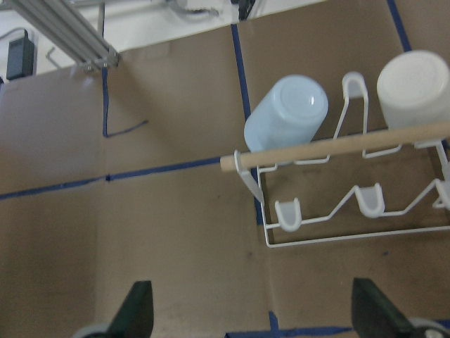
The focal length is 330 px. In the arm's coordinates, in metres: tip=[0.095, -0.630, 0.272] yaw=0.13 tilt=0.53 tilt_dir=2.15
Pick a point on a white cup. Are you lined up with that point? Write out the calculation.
White cup: pixel (288, 117)
Going straight down, the gripper lands at: (292, 289)
Error right in the image ≈ 0.022 m
Error up in the image ≈ 0.146 m
Image right, in the arm's axes = (cos(yaw), sin(yaw)) = (cos(0.13), sin(0.13)) = (0.992, 0.130)
Image up, in the arm's axes = (-sin(yaw), cos(yaw)) = (-0.130, 0.992)
Move = error right × image right + error up × image up = 0.022 × (0.992, 0.130) + 0.146 × (-0.130, 0.992) = (0.003, 0.148) m
New position = tip + move = (0.095, -0.630) + (0.003, 0.148) = (0.098, -0.482) m
Distance to move = √(0.003² + 0.148²) = 0.148 m
Lined up (within 0.02 m)? 0.148 ≥ 0.02, so no
